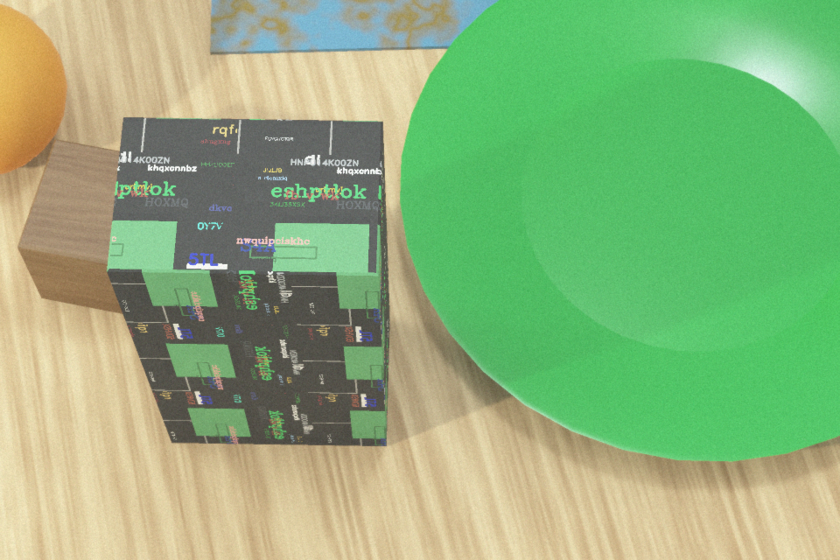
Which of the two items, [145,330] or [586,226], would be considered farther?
[586,226]

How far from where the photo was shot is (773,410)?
73.4 centimetres

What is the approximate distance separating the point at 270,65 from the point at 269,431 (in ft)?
0.646

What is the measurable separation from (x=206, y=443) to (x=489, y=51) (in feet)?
0.757

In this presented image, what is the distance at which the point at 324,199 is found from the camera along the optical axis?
0.599m

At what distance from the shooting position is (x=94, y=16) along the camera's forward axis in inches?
33.07

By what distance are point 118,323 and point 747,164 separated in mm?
300

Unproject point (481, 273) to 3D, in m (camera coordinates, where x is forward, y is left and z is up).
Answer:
(0.764, -0.028, 0.003)

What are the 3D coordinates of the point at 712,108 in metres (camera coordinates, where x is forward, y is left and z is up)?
(0.810, -0.139, 0.082)

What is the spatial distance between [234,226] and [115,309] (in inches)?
7.43

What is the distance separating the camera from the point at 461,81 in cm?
80.4

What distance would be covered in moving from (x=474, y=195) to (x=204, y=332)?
19.1 centimetres

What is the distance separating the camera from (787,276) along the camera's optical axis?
2.533 feet

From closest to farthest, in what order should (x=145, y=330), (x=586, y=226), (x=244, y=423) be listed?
1. (x=145, y=330)
2. (x=244, y=423)
3. (x=586, y=226)

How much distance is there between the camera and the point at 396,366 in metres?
0.760

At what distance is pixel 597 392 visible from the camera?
73.8 cm

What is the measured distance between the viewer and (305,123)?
0.613 m

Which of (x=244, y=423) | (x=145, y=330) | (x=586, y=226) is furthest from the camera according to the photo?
(x=586, y=226)

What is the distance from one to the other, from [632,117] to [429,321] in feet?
0.464

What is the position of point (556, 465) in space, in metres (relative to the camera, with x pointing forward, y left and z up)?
(0.740, -0.059, -0.081)

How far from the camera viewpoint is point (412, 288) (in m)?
0.776

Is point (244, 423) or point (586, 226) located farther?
point (586, 226)
